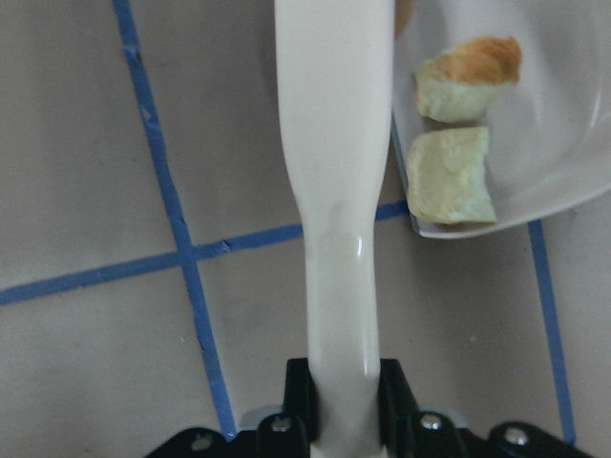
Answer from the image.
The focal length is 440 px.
### So how far away from us is the spot at pixel column 314, row 395 in this picture (m)? Leave out the unit.
0.142

### Find the real distance, not the image one, between the spot at pixel column 579, row 293 and the spot at pixel column 479, row 344. [m] Leave out the unit.
0.081

### Estimate how far from the lens the spot at pixel column 72, row 126 is. [m] Leave out the unit.
0.277

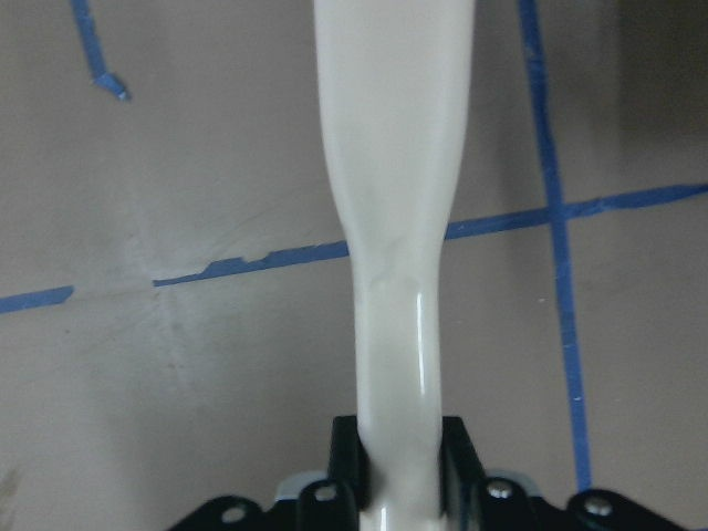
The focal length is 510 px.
### So how far away from us is the spot at pixel column 386, row 168 in this picture (m)? Leave out the unit.
0.139

### Find the real distance, not the image one, between the spot at pixel column 148, row 155 and the spot at pixel column 362, row 157. [m] Leave out the unit.
0.210

### Estimate how far from the lens the spot at pixel column 224, row 242 is. [m] Leave out the unit.
0.314

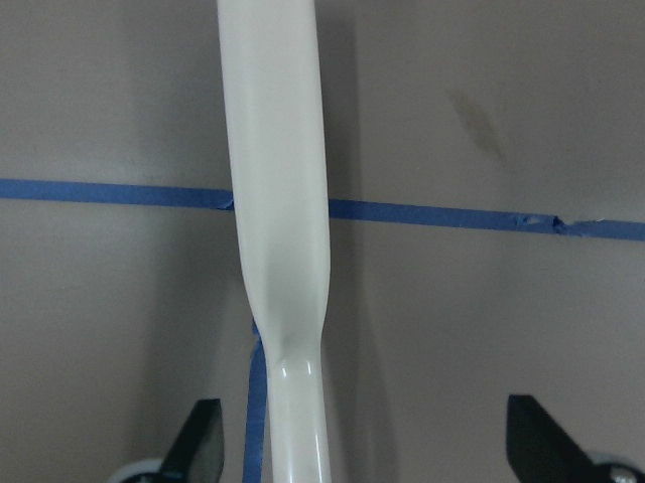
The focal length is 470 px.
### So how far away from us is the spot at pixel column 378, row 295 in this picture (m)? Leave out the unit.
0.250

### Find the real distance, not the image one, between the spot at pixel column 630, row 276 and the spot at pixel column 149, row 355. [m] Leave out the unit.
0.263

### Estimate how far from the lens the spot at pixel column 586, row 32 is. [m] Leave out the unit.
0.240

